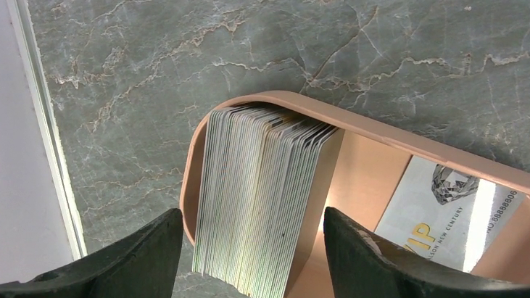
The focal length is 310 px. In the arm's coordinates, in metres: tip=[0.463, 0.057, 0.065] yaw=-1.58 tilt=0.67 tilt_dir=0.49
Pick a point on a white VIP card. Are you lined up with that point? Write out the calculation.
White VIP card: at (450, 209)
Spot straight below the gripper: (251, 214)
Gap right in the image ≈ 0.093 m
Gap up in the image ≈ -0.004 m
Image right, in the arm's axes = (cos(yaw), sin(yaw)) = (cos(-1.58), sin(-1.58)) = (-0.009, -1.000)
Image up, in the arm's axes = (-sin(yaw), cos(yaw)) = (1.000, -0.009)
Move = gap right * image right + gap up * image up = 0.093 * (-0.009, -1.000) + (-0.004) * (1.000, -0.009) = (-0.005, -0.093) m
New position = tip + move = (0.463, 0.057) + (-0.005, -0.093) = (0.458, -0.036) m
Distance to move = sqrt((-0.005)^2 + (-0.093)^2) = 0.093 m
Lined up (within 0.02 m)? 0.093 >= 0.02, so no
